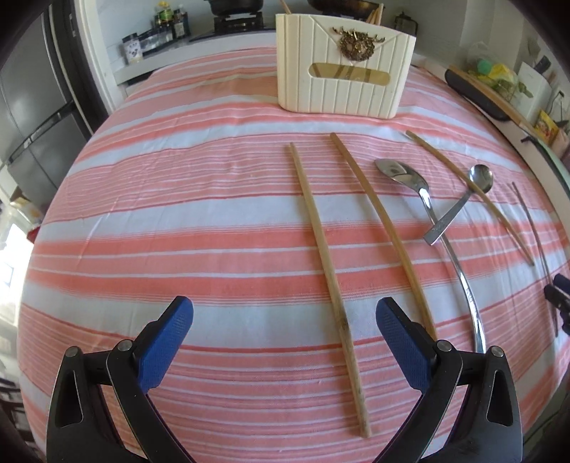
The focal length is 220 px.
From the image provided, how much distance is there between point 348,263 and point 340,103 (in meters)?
0.193

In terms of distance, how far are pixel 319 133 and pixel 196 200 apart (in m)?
0.137

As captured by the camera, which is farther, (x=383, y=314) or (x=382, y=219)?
(x=382, y=219)

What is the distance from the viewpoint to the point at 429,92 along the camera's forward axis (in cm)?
31.7

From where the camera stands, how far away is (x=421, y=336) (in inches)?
2.71

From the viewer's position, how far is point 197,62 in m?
0.405

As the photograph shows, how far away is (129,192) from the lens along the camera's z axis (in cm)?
17.1

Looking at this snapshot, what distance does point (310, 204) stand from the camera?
0.158 metres

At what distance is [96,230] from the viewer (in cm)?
14.9

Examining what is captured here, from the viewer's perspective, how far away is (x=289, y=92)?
0.213 metres

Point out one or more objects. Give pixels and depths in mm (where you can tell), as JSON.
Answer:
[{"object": "cream ribbed utensil holder", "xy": [341, 71], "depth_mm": 183}, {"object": "fridge", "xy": [31, 117]}, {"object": "small spoon", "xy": [480, 178]}, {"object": "large spoon", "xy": [402, 172], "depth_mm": 169}]

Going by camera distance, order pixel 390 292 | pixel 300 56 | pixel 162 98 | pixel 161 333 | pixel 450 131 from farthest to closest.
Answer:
pixel 162 98 → pixel 450 131 → pixel 300 56 → pixel 390 292 → pixel 161 333

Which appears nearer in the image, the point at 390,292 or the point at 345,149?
the point at 390,292

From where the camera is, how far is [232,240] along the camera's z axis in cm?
14.5

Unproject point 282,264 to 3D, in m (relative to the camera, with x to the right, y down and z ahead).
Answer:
(-0.001, 0.018, 0.136)

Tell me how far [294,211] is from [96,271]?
0.168 metres

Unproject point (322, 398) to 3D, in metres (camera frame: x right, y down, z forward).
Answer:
(0.021, 0.088, 0.094)

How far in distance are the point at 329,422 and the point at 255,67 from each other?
506 millimetres
